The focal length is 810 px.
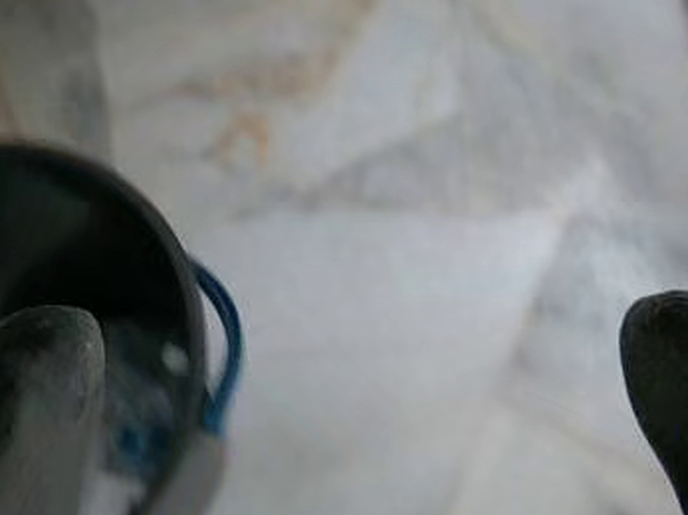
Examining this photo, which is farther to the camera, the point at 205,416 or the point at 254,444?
the point at 254,444

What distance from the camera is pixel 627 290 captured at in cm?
74.0

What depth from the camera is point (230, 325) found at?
50.8 centimetres

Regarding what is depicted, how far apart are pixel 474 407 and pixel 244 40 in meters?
0.447

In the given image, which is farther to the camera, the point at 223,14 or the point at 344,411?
the point at 223,14

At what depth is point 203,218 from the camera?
781mm

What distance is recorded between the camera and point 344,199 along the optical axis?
784 millimetres

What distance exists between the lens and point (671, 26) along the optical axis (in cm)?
85.2

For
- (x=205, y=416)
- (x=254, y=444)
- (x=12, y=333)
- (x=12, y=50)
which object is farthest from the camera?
(x=12, y=50)

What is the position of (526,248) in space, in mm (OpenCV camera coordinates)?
(166, -8, 759)

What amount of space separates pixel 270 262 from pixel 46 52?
35.4 centimetres

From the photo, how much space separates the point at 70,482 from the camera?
0.275 ft

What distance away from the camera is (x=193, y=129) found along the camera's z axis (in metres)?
0.819

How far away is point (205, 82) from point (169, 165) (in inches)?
4.00

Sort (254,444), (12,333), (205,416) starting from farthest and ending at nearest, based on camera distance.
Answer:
(254,444) → (205,416) → (12,333)

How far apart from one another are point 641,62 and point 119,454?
62.4cm

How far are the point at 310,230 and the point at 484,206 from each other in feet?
0.544

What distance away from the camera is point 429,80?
0.832 metres

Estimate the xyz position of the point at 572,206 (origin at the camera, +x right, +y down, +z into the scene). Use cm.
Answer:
(21.0, -4.7, 77.3)

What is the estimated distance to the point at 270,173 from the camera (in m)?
0.798

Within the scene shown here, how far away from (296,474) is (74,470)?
0.617 metres

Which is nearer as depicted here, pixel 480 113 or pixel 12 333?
pixel 12 333

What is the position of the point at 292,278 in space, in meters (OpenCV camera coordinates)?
(-0.049, 0.019, 0.754)
